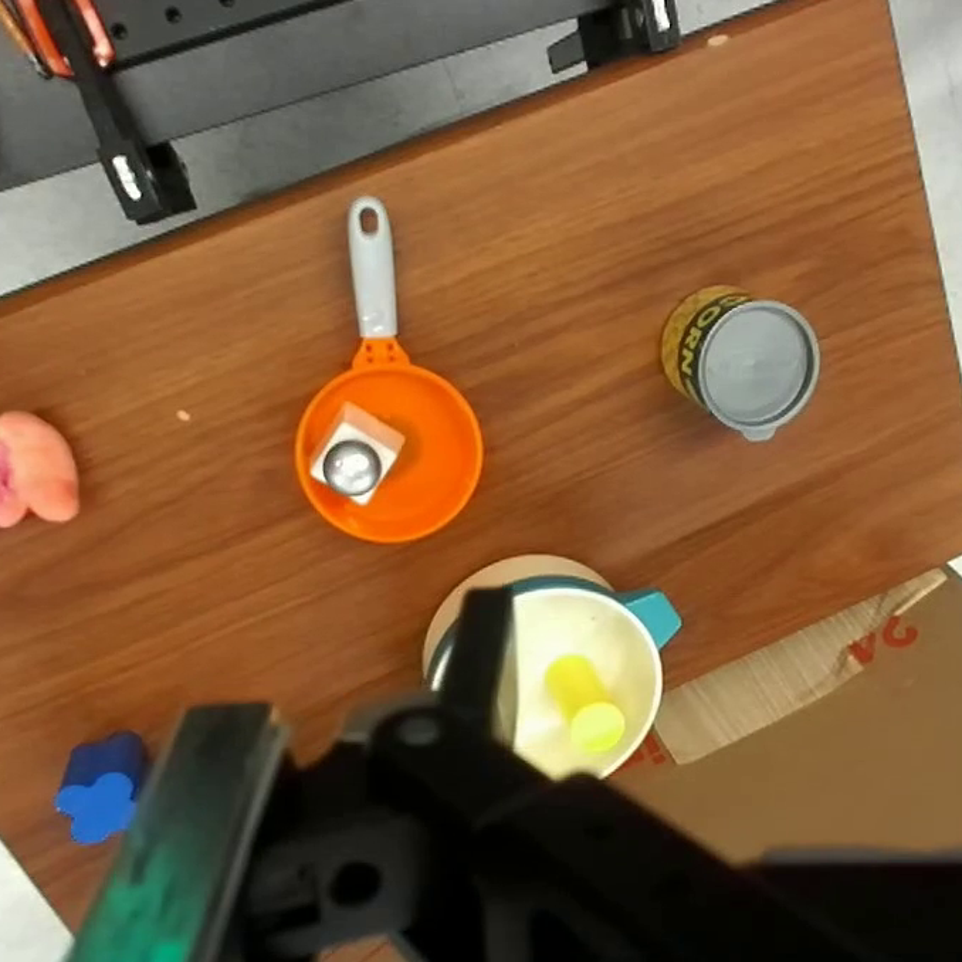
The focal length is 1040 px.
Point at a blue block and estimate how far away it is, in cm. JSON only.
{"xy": [102, 786], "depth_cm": 51.0}
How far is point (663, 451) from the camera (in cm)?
56.8
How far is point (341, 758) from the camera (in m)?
0.12
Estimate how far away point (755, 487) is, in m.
0.59
